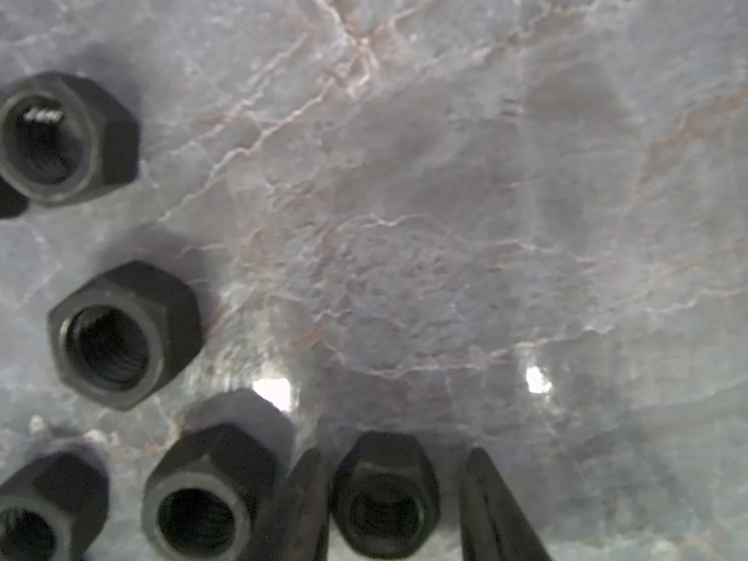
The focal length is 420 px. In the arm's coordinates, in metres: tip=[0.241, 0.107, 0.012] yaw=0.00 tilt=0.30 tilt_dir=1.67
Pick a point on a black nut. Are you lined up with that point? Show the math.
Black nut: pixel (384, 483)
Where the gripper would land: (389, 480)
Error right in the picture: about 0.000 m
Error up in the picture: about 0.006 m
Picture right, in the arm's axes = (cos(yaw), sin(yaw)) = (cos(0.00), sin(0.00)) = (1.000, 0.000)
Picture up, in the arm's axes = (-sin(yaw), cos(yaw)) = (0.000, 1.000)
Move = error right * picture right + error up * picture up = 0.000 * (1.000, 0.000) + 0.006 * (0.000, 1.000) = (0.000, 0.006) m
Target = tip + move = (0.241, 0.107) + (0.000, 0.006) = (0.241, 0.113) m
Length of the move = sqrt(0.000^2 + 0.006^2) = 0.006 m
Lined up (within 0.02 m)? 0.006 < 0.02, so yes
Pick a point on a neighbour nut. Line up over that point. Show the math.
Neighbour nut: pixel (209, 483)
Where the gripper would land: (389, 480)
Error right in the picture: about -0.034 m
Error up in the picture: about 0.008 m
Picture right, in the arm's axes = (cos(yaw), sin(yaw)) = (cos(0.00), sin(0.00)) = (1.000, 0.000)
Picture up, in the arm's axes = (-sin(yaw), cos(yaw)) = (0.000, 1.000)
Move = error right * picture right + error up * picture up = -0.034 * (1.000, 0.000) + 0.008 * (0.000, 1.000) = (-0.034, 0.008) m
Target = tip + move = (0.241, 0.107) + (-0.034, 0.008) = (0.207, 0.115) m
Length of the move = sqrt((-0.034)^2 + 0.008^2) = 0.035 m
Lined up already (within 0.02 m)? 0.035 >= 0.02, so no
